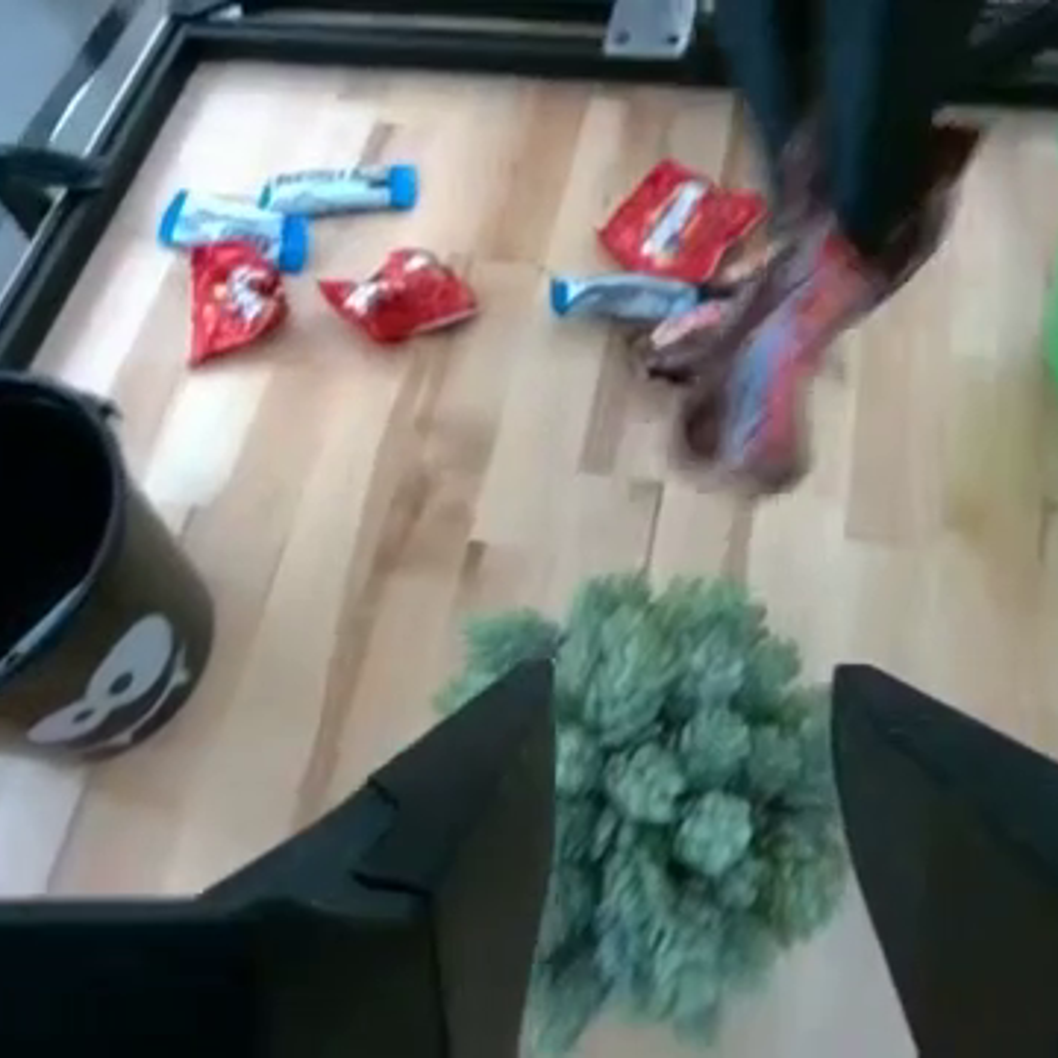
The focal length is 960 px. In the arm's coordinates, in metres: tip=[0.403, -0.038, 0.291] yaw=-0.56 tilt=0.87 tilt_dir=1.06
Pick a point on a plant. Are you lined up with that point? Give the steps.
Plant: at (697, 871)
Spot straight below the gripper: (684, 920)
Offset right in the picture ≈ 0.004 m
Offset up in the picture ≈ 0.013 m
Picture right, in the arm's axes = (cos(yaw), sin(yaw)) = (cos(-0.56), sin(-0.56)) = (0.847, -0.531)
Picture up, in the arm's axes = (-sin(yaw), cos(yaw)) = (0.531, 0.847)
Move = offset right × picture right + offset up × picture up = 0.004 × (0.847, -0.531) + 0.013 × (0.531, 0.847) = (0.010, 0.009) m
Goal = tip + move = (0.403, -0.038) + (0.010, 0.009) = (0.413, -0.029) m
Distance to move = √(0.010² + 0.009²) = 0.013 m
Lined up (within 0.02 m)? 0.013 < 0.02, so yes
